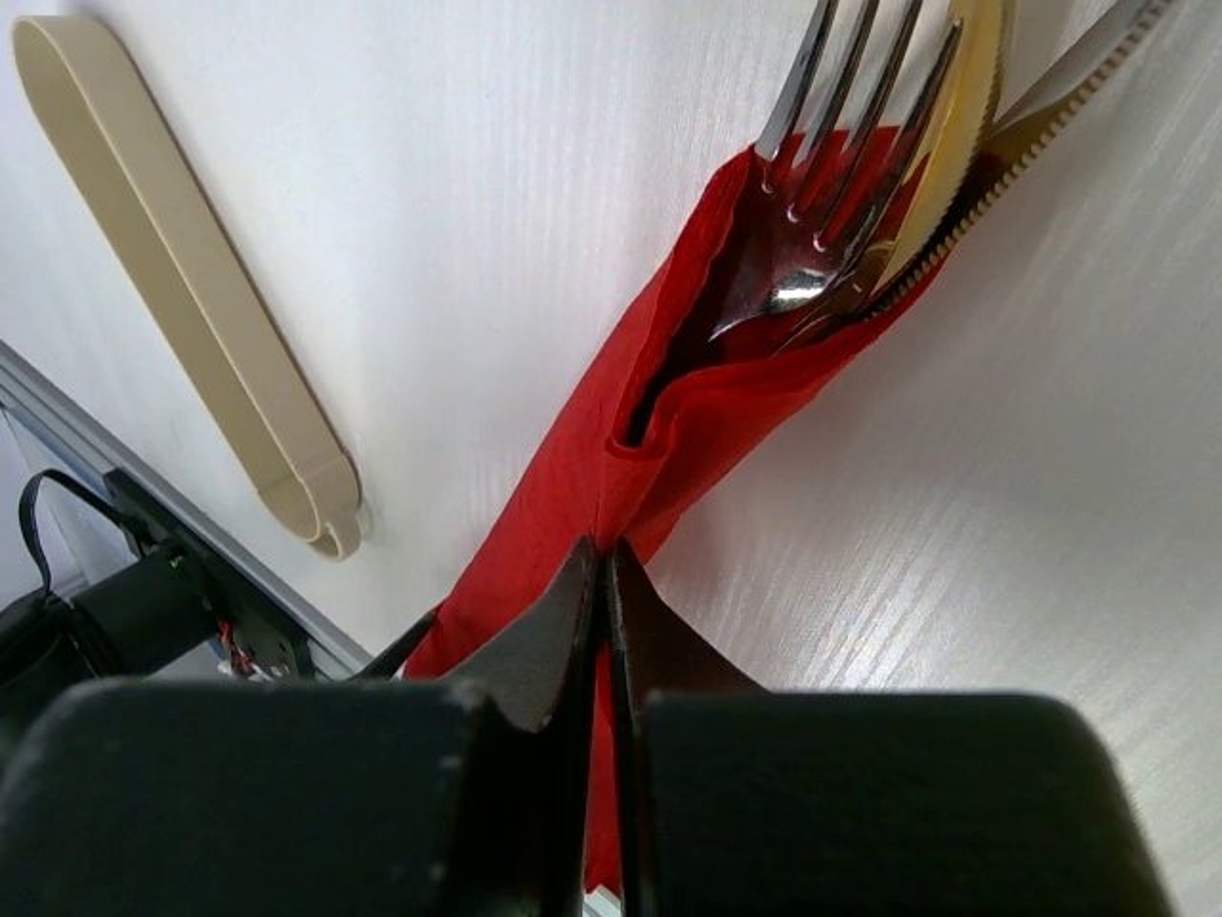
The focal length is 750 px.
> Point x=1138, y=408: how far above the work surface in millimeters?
0 mm.
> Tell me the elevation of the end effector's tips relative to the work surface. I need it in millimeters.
37 mm.
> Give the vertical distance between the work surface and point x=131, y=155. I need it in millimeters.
15 mm.
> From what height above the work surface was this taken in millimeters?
126 mm.
